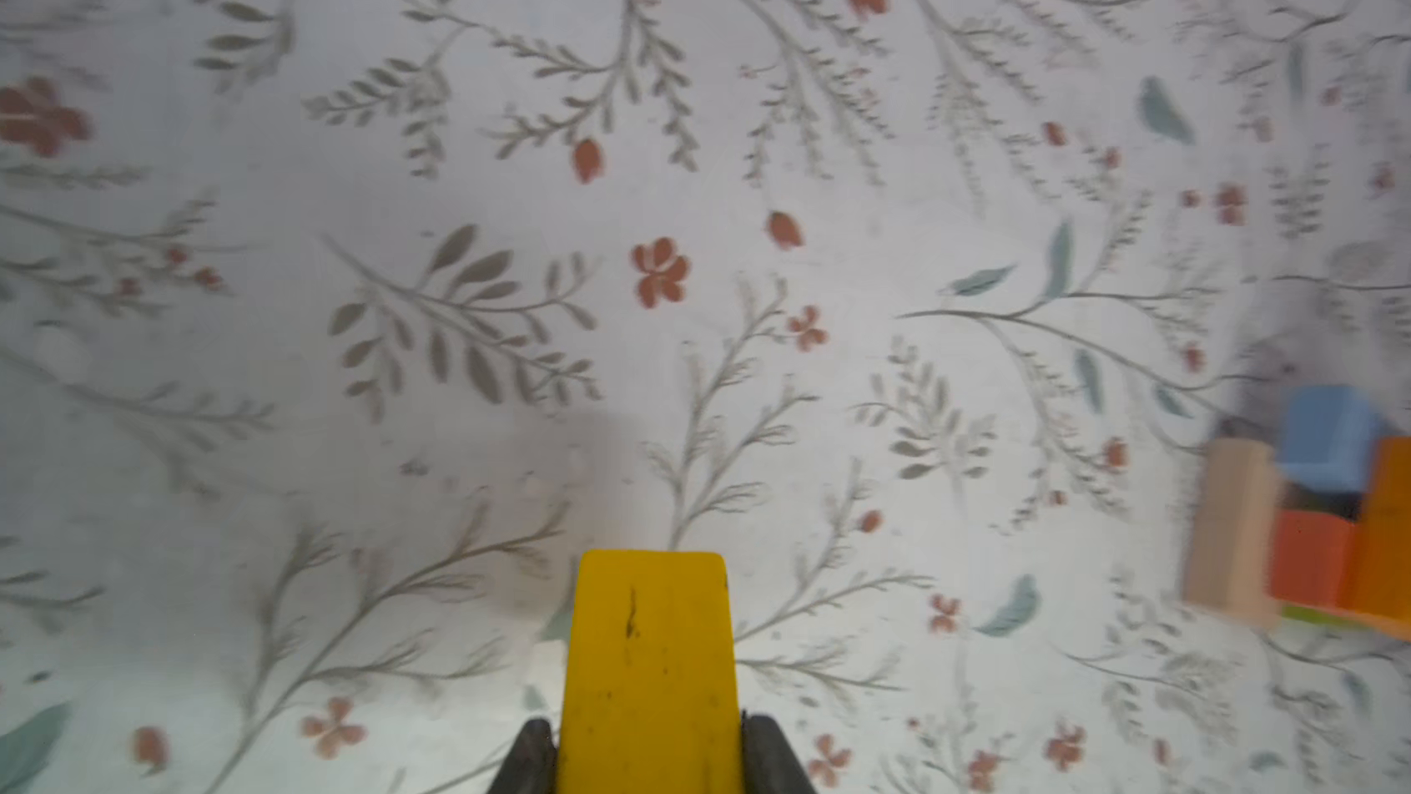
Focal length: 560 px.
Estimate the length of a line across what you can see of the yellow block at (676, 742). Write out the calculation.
Real size ≈ 2.7 cm
Edge pixels: (560, 742), (739, 742)
Apparent size = 739 - 560 = 179 px
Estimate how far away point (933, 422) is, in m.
0.173
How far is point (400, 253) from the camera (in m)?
0.129
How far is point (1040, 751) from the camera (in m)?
0.185
